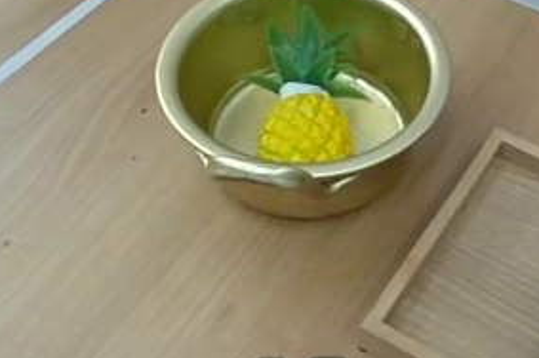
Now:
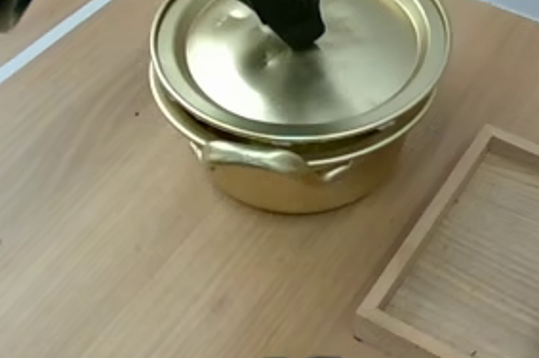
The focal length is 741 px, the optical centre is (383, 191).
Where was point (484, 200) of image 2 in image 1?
[493, 208]
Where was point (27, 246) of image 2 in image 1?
[35, 248]
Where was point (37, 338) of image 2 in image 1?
[45, 343]
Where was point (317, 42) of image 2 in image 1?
moved
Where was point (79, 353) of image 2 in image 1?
out of view
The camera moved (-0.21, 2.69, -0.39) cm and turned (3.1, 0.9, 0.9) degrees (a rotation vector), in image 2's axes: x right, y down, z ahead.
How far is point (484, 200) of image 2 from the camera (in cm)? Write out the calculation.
Match in image 1: (493, 208)
Lens distortion: small
Corrected for the turn = (493, 208) rotated by (-3.1, -0.9, -0.9) degrees = (482, 246)
Disparity in y = 246 − 200 = 46 px
Pixels from centre = 246 − 191 = 55 px
Depth = (focal length × move down − pixels from centre × move ahead) ÷ disparity = (741 × 2.69 − 55 × (-0.39)) ÷ 46 = (1993.29 − (-21.45)) ÷ 46 = 2014.74 ÷ 46 = 43.8 cm
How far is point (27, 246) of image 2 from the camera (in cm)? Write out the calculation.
Match in image 1: (35, 248)
Lens distortion: small
Corrected for the turn = (35, 248) rotated by (-3.1, -0.9, -0.9) degrees = (20, 295)
Disparity in y = 295 − 246 = 49 px
Pixels from centre = 295 − 191 = 104 px
Depth = (focal length × move down − pixels from centre × move ahead) ÷ disparity = (741 × 2.69 − 104 × (-0.39)) ÷ 49 = (1993.29 − (-40.56)) ÷ 49 = 2033.85 ÷ 49 = 41.5 cm
